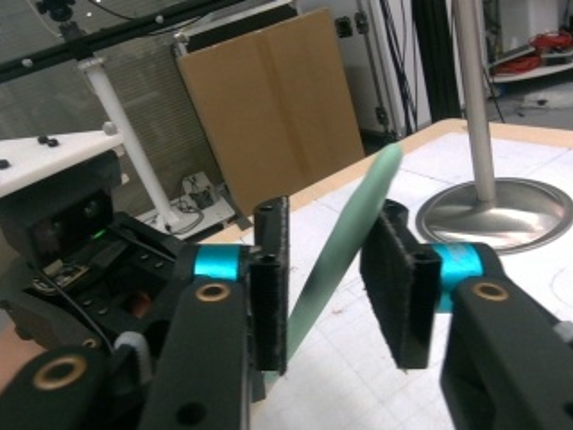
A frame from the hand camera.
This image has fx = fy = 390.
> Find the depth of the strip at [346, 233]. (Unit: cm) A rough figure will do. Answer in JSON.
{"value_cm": 10}
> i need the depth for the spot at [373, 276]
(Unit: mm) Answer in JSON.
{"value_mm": 106}
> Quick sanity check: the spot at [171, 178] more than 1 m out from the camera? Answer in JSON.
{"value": true}
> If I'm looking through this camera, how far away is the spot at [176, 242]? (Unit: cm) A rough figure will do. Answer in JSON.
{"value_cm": 20}
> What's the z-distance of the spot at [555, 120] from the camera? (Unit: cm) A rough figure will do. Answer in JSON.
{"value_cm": 215}
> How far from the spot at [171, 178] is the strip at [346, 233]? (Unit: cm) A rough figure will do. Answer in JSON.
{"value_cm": 262}
